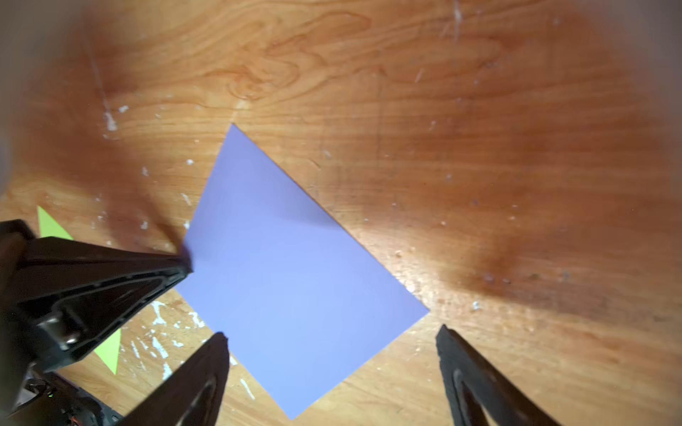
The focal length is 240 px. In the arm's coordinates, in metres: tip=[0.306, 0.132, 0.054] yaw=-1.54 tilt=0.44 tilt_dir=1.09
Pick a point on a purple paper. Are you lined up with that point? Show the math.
Purple paper: pixel (309, 306)
Going straight down, the gripper lands at: (364, 287)
Gap right in the image ≈ -0.035 m
Gap up in the image ≈ -0.021 m
Image right, in the arm's axes = (cos(yaw), sin(yaw)) = (cos(-1.54), sin(-1.54)) = (0.031, -1.000)
Image up, in the arm's axes = (-sin(yaw), cos(yaw)) = (1.000, 0.031)
Move = gap right * image right + gap up * image up = -0.035 * (0.031, -1.000) + (-0.021) * (1.000, 0.031) = (-0.022, 0.034) m
Goal = tip + move = (0.306, 0.132) + (-0.022, 0.034) = (0.284, 0.166) m
Length of the move = sqrt((-0.022)^2 + 0.034^2) = 0.040 m
Lined up (within 0.02 m)? 0.040 >= 0.02, so no
